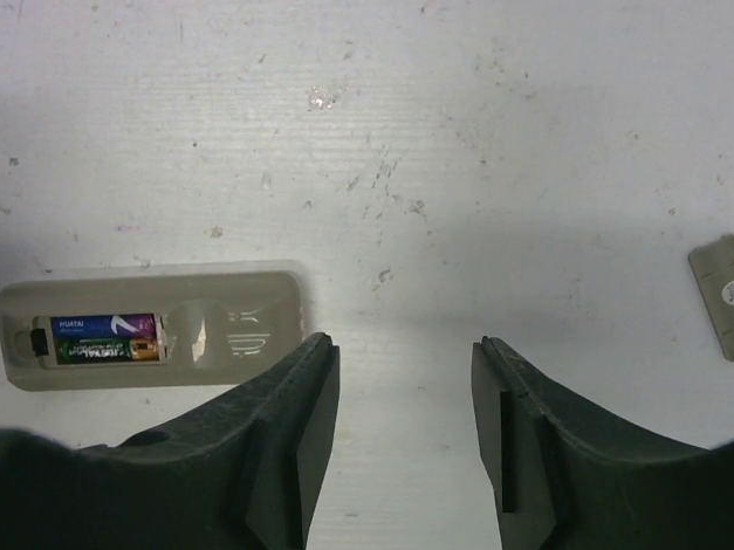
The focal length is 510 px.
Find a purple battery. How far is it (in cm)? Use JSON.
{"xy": [119, 324], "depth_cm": 21.3}
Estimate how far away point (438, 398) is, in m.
0.239
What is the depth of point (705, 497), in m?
0.041
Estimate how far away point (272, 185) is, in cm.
22.4
